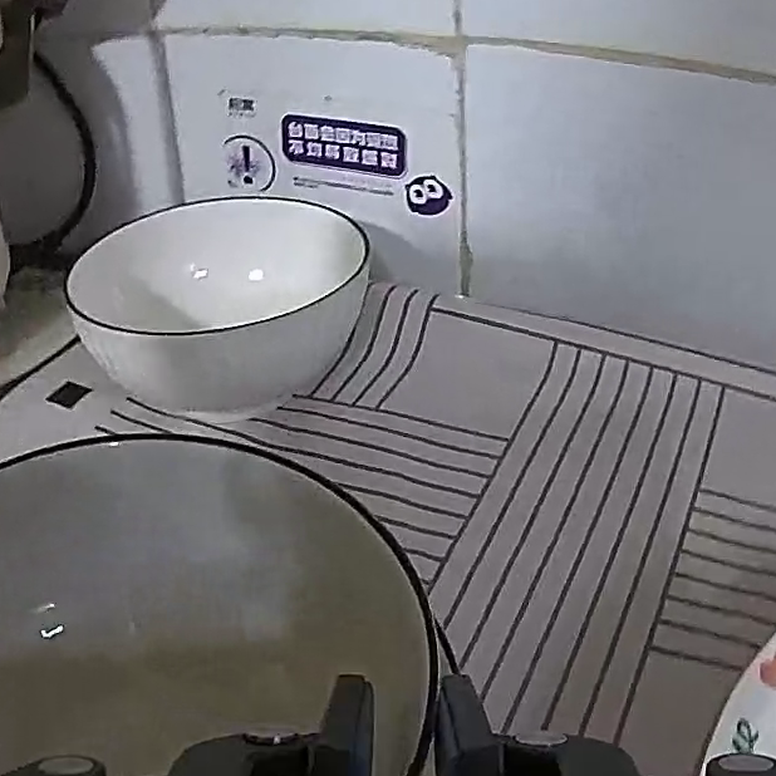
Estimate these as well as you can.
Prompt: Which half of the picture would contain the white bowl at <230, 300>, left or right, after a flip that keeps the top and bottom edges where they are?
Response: right

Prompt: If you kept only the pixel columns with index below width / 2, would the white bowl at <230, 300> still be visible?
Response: yes

